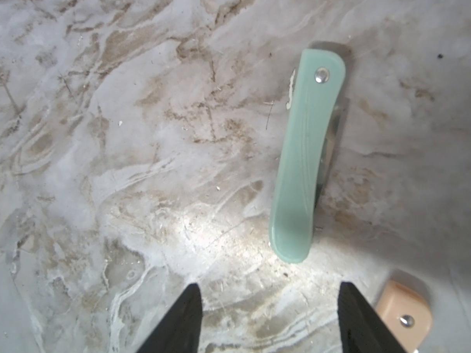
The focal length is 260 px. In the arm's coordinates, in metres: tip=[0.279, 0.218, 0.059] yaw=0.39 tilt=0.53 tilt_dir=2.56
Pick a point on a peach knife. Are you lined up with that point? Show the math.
Peach knife: at (405, 317)
Where the gripper would land: (298, 250)
Gap right in the image: about 0.050 m
Gap up in the image: about -0.021 m
Image right, in the arm's axes = (cos(yaw), sin(yaw)) = (cos(0.39), sin(0.39)) = (0.925, 0.380)
Image up, in the arm's axes = (-sin(yaw), cos(yaw)) = (-0.380, 0.925)
Move = gap right * image right + gap up * image up = 0.050 * (0.925, 0.380) + (-0.021) * (-0.380, 0.925) = (0.054, 0.000) m
Target = tip + move = (0.279, 0.218) + (0.054, 0.000) = (0.333, 0.218) m
Length of the move = sqrt(0.054^2 + 0.000^2) = 0.054 m
Lined up (within 0.02 m)? 0.054 >= 0.02, so no
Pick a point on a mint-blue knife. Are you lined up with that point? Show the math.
Mint-blue knife: at (306, 158)
Where the gripper would land: (298, 250)
Gap right in the image: about 0.003 m
Gap up in the image: about 0.045 m
Image right, in the arm's axes = (cos(yaw), sin(yaw)) = (cos(0.39), sin(0.39)) = (0.925, 0.380)
Image up, in the arm's axes = (-sin(yaw), cos(yaw)) = (-0.380, 0.925)
Move = gap right * image right + gap up * image up = 0.003 * (0.925, 0.380) + 0.045 * (-0.380, 0.925) = (-0.014, 0.043) m
Target = tip + move = (0.279, 0.218) + (-0.014, 0.043) = (0.265, 0.261) m
Length of the move = sqrt((-0.014)^2 + 0.043^2) = 0.045 m
Lined up (within 0.02 m)? 0.045 >= 0.02, so no
